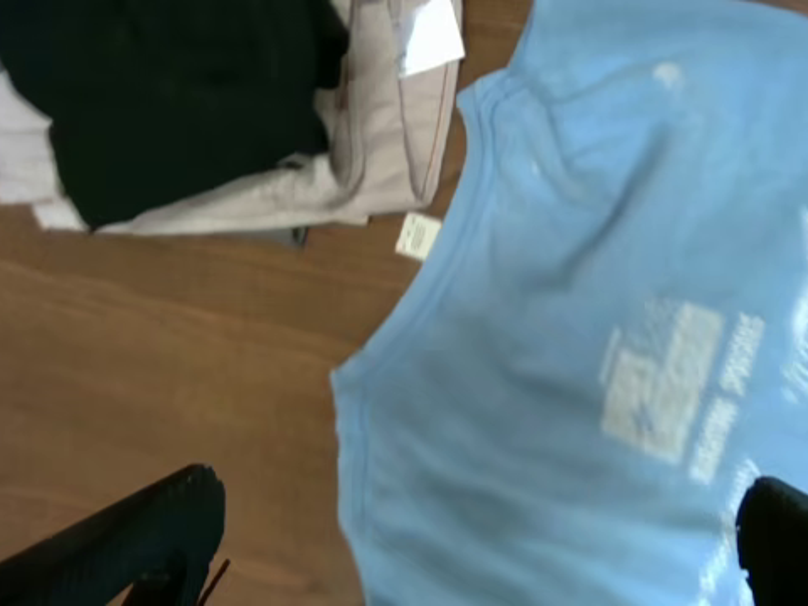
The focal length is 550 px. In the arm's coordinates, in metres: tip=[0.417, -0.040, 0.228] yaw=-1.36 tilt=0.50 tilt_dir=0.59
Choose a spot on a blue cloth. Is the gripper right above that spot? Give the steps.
Blue cloth: pixel (706, 312)
Where the gripper would land: (561, 364)
Gap right in the image: about 0.080 m
Gap up in the image: about 0.032 m
Image right, in the arm's axes = (cos(yaw), sin(yaw)) = (cos(-1.36), sin(-1.36)) = (0.209, -0.978)
Image up, in the arm's axes = (-sin(yaw), cos(yaw)) = (0.978, 0.209)
Move = gap right * image right + gap up * image up = 0.080 * (0.209, -0.978) + 0.032 * (0.978, 0.209) = (0.048, -0.072) m
Target = tip + move = (0.417, -0.040) + (0.048, -0.072) = (0.465, -0.112) m
Length of the move = sqrt(0.048^2 + (-0.072)^2) = 0.087 m
Lined up (within 0.02 m)? 0.087 >= 0.02, so no
